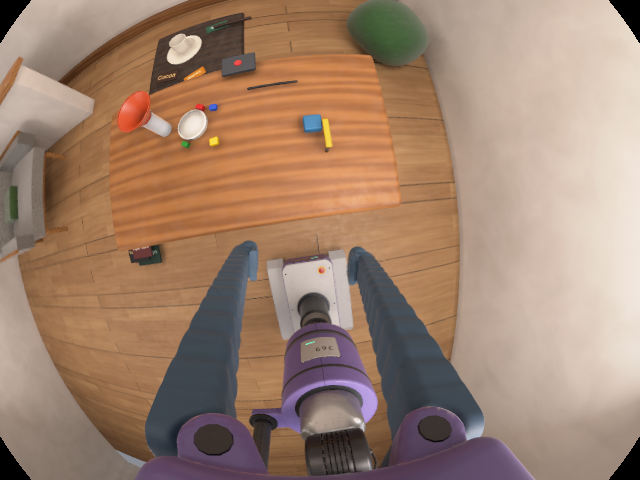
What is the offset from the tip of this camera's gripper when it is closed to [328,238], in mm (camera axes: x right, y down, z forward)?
(80, -39, 1220)

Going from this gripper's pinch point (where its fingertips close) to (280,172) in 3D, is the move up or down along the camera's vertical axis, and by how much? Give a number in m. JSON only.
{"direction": "up", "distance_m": 0.236}

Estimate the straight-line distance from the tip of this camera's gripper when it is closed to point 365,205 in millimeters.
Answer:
455

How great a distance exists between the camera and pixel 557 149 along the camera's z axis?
1.942ft

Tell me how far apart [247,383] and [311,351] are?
1448 millimetres

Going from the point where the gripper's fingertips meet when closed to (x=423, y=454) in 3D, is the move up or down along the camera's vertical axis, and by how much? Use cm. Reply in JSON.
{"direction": "down", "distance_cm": 1.8}

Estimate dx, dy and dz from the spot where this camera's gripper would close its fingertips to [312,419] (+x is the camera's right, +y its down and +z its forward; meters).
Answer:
(0.004, 0.412, 0.133)

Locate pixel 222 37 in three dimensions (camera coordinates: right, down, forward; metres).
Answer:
(-0.480, -0.997, 0.721)

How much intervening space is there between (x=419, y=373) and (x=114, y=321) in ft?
8.386

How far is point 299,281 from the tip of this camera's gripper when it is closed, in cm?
102.2

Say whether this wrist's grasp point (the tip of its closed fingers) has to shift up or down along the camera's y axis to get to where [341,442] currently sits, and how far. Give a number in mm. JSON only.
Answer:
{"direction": "down", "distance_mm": 403}

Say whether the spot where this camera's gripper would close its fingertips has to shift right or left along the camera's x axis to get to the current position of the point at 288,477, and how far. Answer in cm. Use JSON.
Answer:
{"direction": "right", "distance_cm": 1.7}

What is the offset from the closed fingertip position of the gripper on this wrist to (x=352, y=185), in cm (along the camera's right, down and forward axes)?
(12.4, -20.0, 38.8)

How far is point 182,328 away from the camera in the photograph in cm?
151.1

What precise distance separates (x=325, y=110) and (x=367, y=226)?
99.2 cm

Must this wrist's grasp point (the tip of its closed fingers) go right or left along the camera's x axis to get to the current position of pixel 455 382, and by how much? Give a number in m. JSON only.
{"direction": "right", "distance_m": 0.070}

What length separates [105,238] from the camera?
53.07 inches

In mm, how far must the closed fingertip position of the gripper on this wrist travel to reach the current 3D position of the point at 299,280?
1020

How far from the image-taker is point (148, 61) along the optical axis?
116.5 centimetres

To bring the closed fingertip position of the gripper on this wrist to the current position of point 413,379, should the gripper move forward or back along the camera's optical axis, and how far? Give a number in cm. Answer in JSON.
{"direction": "back", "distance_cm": 23.6}
